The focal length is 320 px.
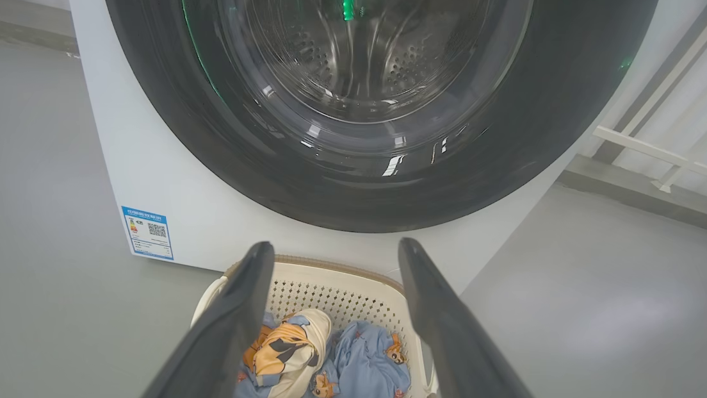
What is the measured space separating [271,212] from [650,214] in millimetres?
1569

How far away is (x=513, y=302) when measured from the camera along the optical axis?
711 millimetres

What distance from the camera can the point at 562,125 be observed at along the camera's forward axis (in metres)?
0.320

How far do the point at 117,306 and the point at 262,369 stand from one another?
278mm

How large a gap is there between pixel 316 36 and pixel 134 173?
302 mm

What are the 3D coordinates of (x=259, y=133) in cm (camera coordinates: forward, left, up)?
(35.8, 10.8, 7.4)

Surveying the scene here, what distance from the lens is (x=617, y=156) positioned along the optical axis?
1.401m

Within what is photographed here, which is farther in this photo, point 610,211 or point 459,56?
point 610,211

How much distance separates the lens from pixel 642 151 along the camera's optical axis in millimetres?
1283

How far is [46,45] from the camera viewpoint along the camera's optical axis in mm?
1005

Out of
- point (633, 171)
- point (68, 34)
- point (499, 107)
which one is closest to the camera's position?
point (499, 107)

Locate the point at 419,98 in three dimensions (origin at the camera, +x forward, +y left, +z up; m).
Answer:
(0.389, -0.081, 0.123)

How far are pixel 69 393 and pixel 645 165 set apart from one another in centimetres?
193.6

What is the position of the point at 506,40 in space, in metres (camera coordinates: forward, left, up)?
(0.317, -0.154, 0.160)

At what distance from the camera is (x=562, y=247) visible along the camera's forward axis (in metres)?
0.931

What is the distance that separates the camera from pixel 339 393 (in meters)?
0.407

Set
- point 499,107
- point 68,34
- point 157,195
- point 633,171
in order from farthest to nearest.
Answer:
point 633,171 → point 68,34 → point 157,195 → point 499,107

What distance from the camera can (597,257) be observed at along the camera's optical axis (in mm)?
947

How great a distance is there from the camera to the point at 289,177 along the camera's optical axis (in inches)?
14.94

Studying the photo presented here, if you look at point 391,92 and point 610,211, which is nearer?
point 391,92

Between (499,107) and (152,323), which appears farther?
(152,323)

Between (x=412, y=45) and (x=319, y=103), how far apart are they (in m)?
0.127

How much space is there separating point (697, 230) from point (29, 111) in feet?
7.719
